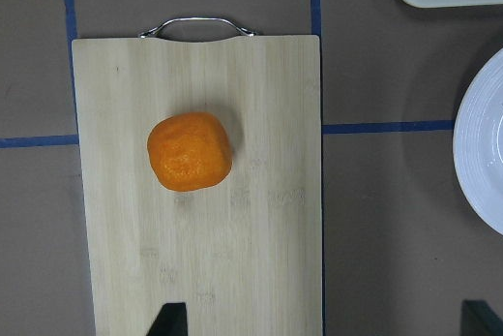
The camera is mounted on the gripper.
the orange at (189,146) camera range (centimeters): 39
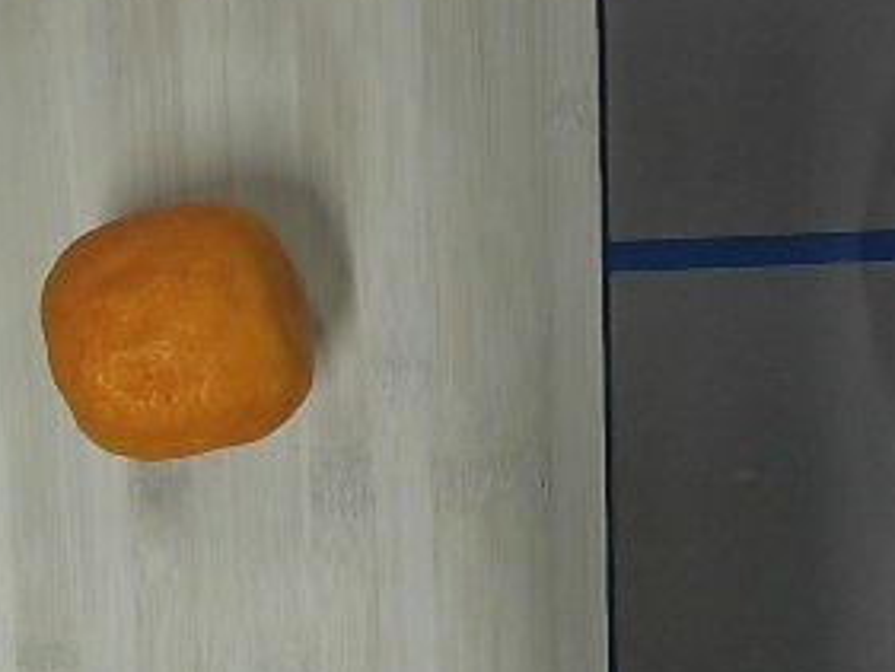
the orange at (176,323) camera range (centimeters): 40
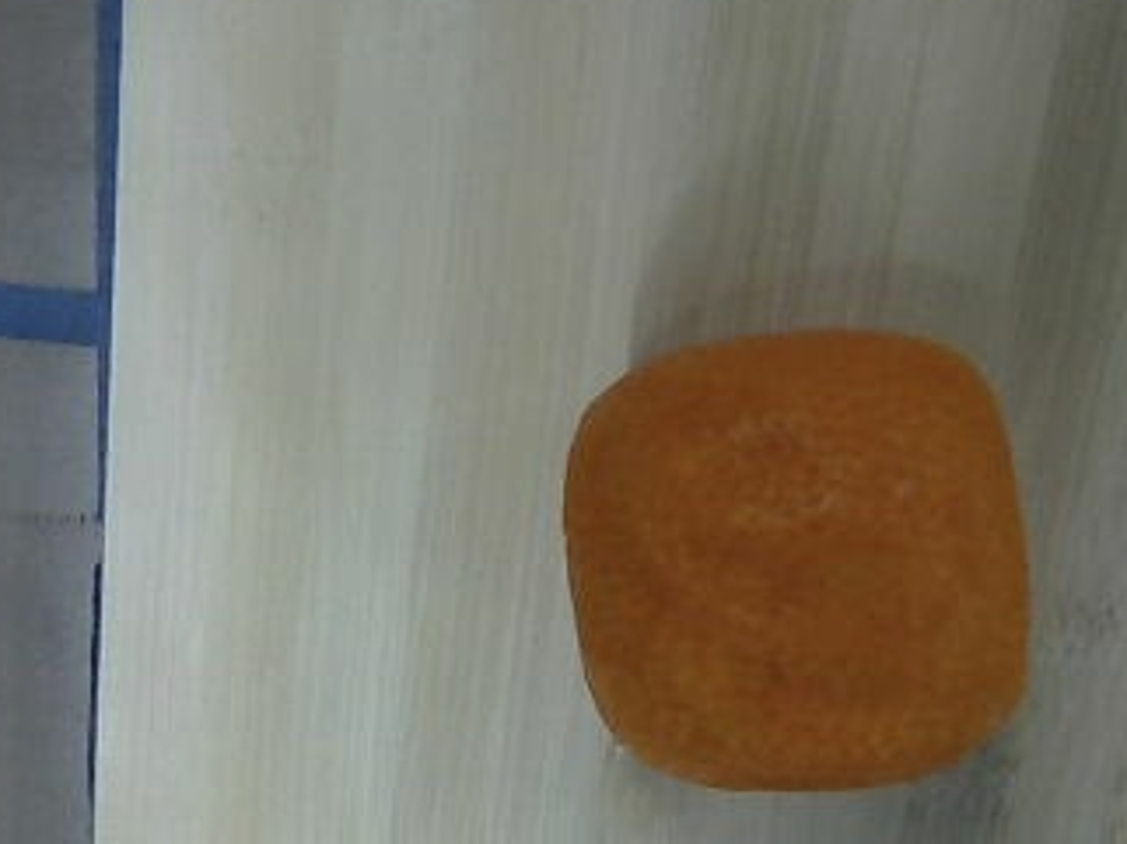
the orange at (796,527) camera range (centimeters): 20
